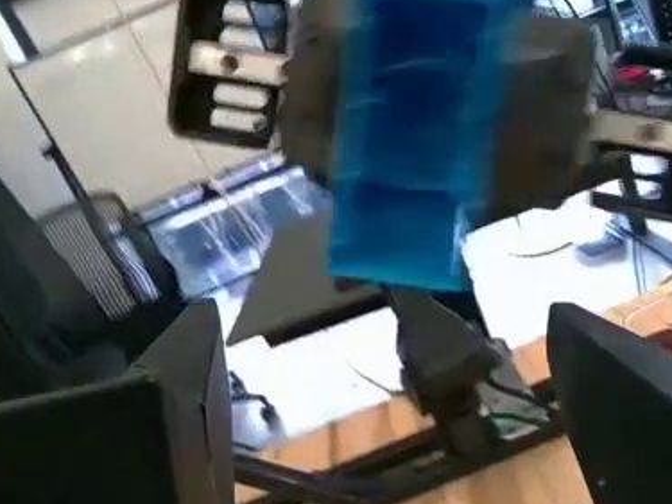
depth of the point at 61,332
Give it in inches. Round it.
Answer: 98 inches
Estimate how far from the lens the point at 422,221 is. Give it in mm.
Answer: 134 millimeters
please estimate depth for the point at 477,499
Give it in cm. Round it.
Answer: 58 centimeters
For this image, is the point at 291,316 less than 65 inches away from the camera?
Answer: yes
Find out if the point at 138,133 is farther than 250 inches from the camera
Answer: no
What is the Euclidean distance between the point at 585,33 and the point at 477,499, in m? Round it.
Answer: 0.52 meters
